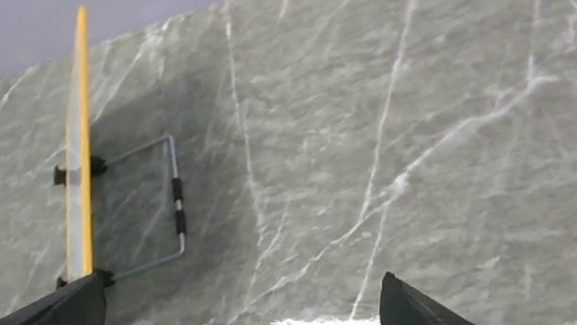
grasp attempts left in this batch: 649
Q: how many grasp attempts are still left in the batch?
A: There are 649 grasp attempts left.
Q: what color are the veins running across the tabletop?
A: white or pale grey
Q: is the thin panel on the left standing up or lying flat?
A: It's standing up, seen nearly edge-on.
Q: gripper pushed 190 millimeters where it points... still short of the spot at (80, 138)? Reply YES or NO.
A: YES.
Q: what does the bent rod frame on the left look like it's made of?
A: metal, probably steel wire
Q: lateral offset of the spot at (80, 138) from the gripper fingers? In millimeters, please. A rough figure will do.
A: left by 151
